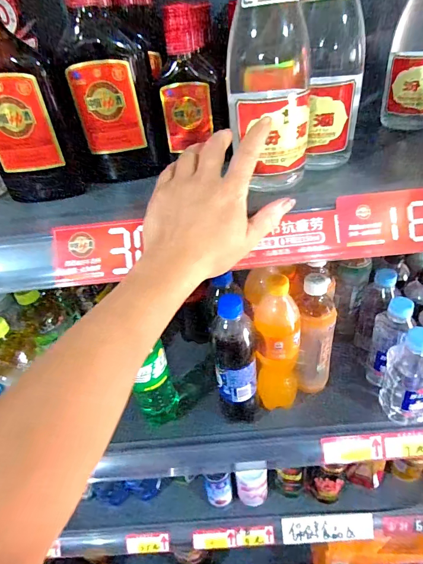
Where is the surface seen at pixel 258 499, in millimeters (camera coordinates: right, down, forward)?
(100, 452, 747)

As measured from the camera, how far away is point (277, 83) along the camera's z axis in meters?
0.291

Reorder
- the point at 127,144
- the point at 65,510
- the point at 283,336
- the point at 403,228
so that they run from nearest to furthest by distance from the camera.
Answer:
1. the point at 65,510
2. the point at 403,228
3. the point at 127,144
4. the point at 283,336

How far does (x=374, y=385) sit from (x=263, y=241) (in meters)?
0.415

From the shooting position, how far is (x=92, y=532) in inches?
32.31

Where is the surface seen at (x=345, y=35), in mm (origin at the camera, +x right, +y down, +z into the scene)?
(123, -227, 305)

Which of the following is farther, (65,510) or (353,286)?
(353,286)

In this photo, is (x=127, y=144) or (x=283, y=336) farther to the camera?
(x=283, y=336)

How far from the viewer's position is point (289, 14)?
26.9 centimetres

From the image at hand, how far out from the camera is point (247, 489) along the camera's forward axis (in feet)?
2.370

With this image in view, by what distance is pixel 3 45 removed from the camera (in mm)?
297

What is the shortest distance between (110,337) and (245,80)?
9.33 inches

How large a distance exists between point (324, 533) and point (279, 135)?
79.4 cm

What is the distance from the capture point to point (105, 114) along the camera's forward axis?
1.148 ft

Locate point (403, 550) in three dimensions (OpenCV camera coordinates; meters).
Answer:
(0.457, 0.639, 0.851)

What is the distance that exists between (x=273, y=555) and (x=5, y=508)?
1.115 metres

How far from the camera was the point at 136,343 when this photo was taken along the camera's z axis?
0.251 m

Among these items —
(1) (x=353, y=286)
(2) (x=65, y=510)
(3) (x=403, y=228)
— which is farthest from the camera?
(1) (x=353, y=286)

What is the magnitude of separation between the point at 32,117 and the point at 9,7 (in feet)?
0.337

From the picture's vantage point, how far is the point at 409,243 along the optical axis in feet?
0.952

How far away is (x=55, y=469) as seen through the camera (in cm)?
21.7

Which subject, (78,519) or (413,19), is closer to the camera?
(413,19)

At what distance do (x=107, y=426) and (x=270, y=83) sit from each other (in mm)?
300
